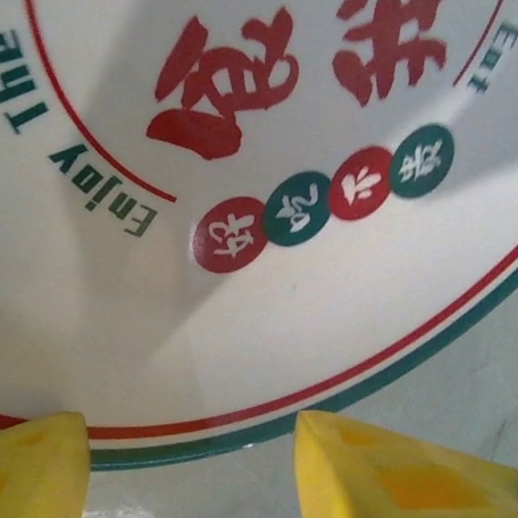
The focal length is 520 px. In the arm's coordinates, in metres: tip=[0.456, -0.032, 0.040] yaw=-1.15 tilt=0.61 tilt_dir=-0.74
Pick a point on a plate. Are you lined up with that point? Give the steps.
Plate: pixel (174, 182)
Going straight down, the gripper lands at: (147, 401)
Gap right in the picture ≈ 0.006 m
Gap up in the picture ≈ 0.045 m
Picture right, in the arm's axes = (cos(yaw), sin(yaw)) = (cos(-1.15), sin(-1.15)) = (0.408, -0.913)
Picture up, in the arm's axes = (-sin(yaw), cos(yaw)) = (0.913, 0.408)
Move = gap right · picture right + gap up · picture up = 0.006 · (0.408, -0.913) + 0.045 · (0.913, 0.408) = (0.044, 0.013) m
Target = tip + move = (0.456, -0.032) + (0.044, 0.013) = (0.500, -0.019) m
Distance to move = √(0.044² + 0.013²) = 0.046 m
Lined up (within 0.02 m)? 0.046 ≥ 0.02, so no
